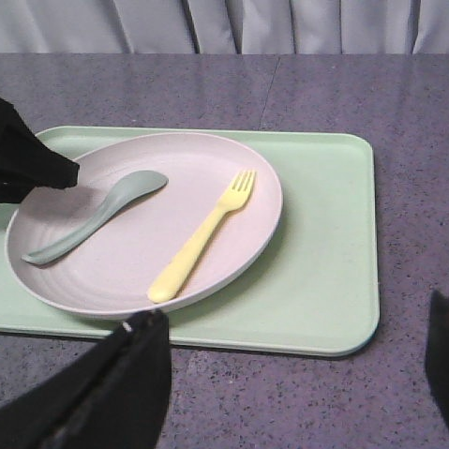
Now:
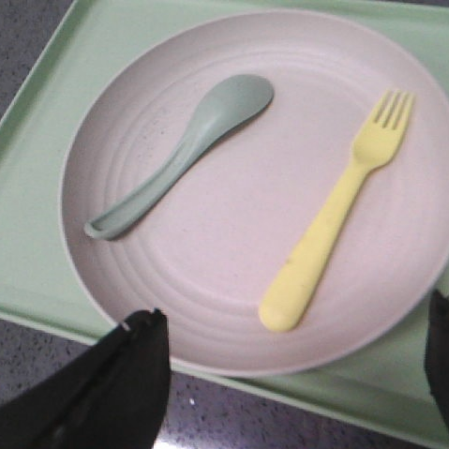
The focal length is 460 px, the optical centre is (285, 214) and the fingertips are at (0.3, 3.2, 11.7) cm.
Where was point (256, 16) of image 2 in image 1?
[157, 137]
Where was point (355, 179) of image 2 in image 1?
[217, 216]
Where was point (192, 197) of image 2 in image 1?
[105, 239]
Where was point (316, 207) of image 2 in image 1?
[192, 235]
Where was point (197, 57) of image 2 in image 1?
[115, 164]
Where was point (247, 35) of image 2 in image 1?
[151, 149]
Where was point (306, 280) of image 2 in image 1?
[182, 270]
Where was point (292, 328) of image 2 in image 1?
[171, 299]
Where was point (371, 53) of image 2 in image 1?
[229, 152]
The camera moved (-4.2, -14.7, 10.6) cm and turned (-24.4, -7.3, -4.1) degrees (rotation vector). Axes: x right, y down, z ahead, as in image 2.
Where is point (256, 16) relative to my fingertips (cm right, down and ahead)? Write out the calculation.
Match in image 1: (157, 137)
Lens distortion: small
With the camera's turn undone = (157, 137) rotated by (24.4, 7.3, 4.1) degrees = (216, -98)
Parallax in y = -98 − 16 = -114 px
Pixels from centre = -98 − 214 = -312 px
Depth = (focal length × move down − pixels from centre × move ahead) ÷ parallax = (460 × (-14.7) − (-312) × 10.6) ÷ (-114) = (-6762 − (-3307.2)) ÷ (-114) = -3454.8 ÷ (-114) = 30.3 cm
Right of the camera = (x − centre x) × depth ÷ focal length = (256 − 285) × 30.3 ÷ 460 = -1.9 cm
Down from the camera = (y − centre y) × depth ÷ focal length = (16 − 214) × 30.3 ÷ 460 = -13.0 cm
From the fingertips = (right, down, depth) − fingertips = (-1.9, -13.0, 30.3) − (0.3, 3.2, 11.7) = (-2.2, -16.2, 18.6) cm
Would closing now pinch that exact spot? no
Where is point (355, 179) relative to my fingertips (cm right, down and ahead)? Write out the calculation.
Match in image 1: (217, 216)
Lens distortion: small
With the camera's turn undone = (217, 216) rotated by (24.4, 7.3, 4.1) degrees = (281, 5)
Parallax in y = 5 − 179 = -174 px
Pixels from centre = 5 − 214 = -209 px
Depth = (focal length × move down − pixels from centre × move ahead) ÷ parallax = (460 × (-14.7) − (-209) × 10.6) ÷ (-174) = (-6762 − (-2215.4)) ÷ (-174) = -4546.6 ÷ (-174) = 26.1 cm
Right of the camera = (x − centre x) × depth ÷ focal length = (355 − 285) × 26.1 ÷ 460 = 4.0 cm
Down from the camera = (y − centre y) × depth ÷ focal length = (179 − 214) × 26.1 ÷ 460 = -2.0 cm
From the fingertips = (right, down, depth) − fingertips = (4.0, -2.0, 26.1) − (0.3, 3.2, 11.7) = (3.7, -5.2, 14.4) cm
Would closing now pinch that exact spot? no
